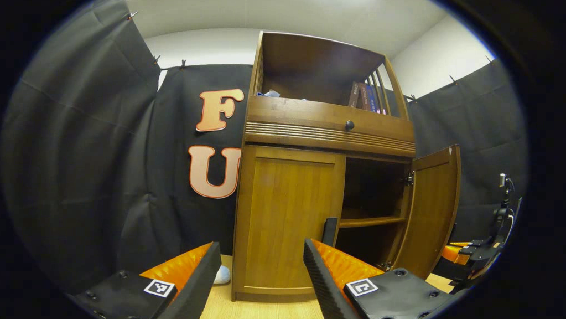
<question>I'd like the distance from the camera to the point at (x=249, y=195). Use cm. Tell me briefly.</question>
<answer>The point at (x=249, y=195) has a depth from the camera of 42.4 cm.</answer>
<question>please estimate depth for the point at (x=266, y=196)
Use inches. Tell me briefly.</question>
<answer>Relative to the camera, the point at (x=266, y=196) sits at a depth of 16.9 in.</answer>
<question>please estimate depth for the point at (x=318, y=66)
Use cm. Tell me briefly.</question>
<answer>Measured from the camera, the point at (x=318, y=66) is 79.9 cm away.</answer>
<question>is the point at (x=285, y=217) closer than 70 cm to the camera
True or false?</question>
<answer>True</answer>
